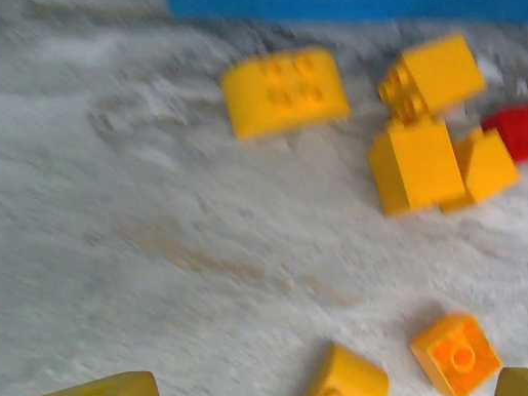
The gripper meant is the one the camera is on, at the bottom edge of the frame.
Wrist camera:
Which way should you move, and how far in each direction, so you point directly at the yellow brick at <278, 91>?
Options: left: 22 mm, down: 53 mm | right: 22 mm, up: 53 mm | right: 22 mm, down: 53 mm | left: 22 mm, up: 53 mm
left: 22 mm, up: 53 mm

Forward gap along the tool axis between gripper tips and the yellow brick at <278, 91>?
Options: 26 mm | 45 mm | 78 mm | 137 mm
137 mm

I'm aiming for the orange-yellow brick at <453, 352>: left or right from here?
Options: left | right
right

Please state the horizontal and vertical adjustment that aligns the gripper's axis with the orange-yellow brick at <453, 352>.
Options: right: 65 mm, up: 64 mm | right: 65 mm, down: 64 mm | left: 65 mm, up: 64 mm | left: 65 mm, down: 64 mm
right: 65 mm, down: 64 mm

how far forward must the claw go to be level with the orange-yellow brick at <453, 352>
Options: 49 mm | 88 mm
88 mm

